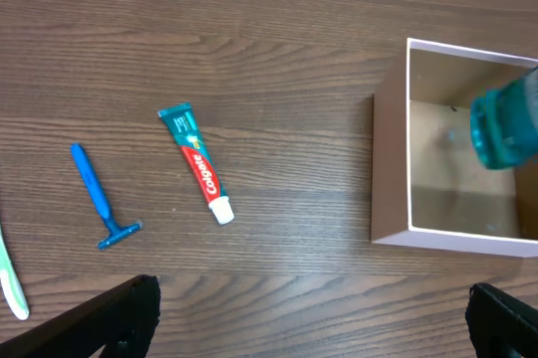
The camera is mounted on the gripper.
(1) I want a half-size crop that includes the toothpaste tube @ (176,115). Which half do I discard, left or right?
Solution: Right
(2) Is the claim 'the toothpaste tube is not on the left side of the photo' correct?
Solution: No
